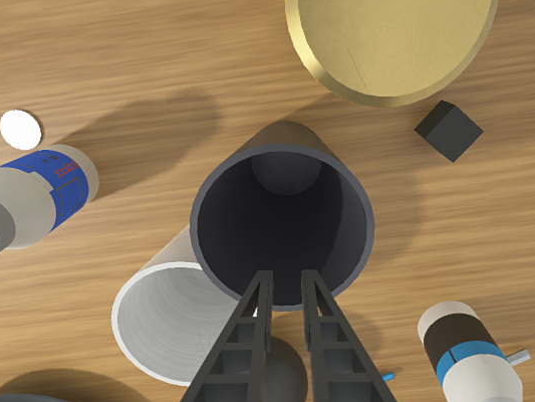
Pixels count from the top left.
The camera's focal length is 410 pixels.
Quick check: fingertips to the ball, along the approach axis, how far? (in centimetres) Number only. 8.4
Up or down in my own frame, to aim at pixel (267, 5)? up
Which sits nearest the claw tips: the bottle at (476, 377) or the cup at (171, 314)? cup
